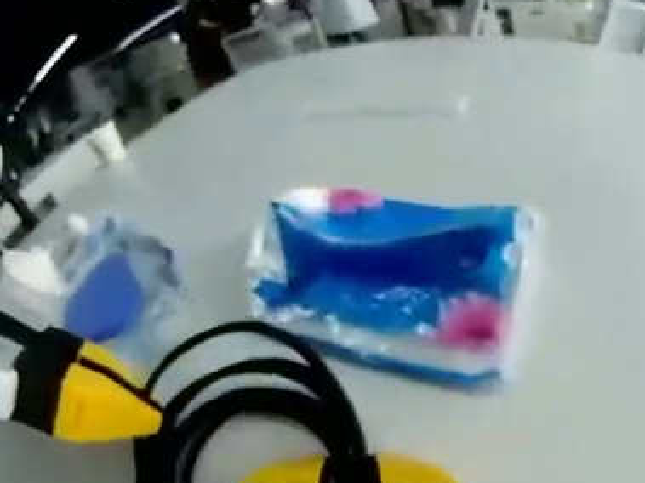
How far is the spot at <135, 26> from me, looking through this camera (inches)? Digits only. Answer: 148.8
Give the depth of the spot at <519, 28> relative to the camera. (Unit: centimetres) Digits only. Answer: 211.1
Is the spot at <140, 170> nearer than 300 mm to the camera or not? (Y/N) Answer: N
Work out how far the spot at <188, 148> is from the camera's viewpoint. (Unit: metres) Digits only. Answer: 0.507
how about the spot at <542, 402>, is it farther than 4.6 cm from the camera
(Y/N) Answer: Y
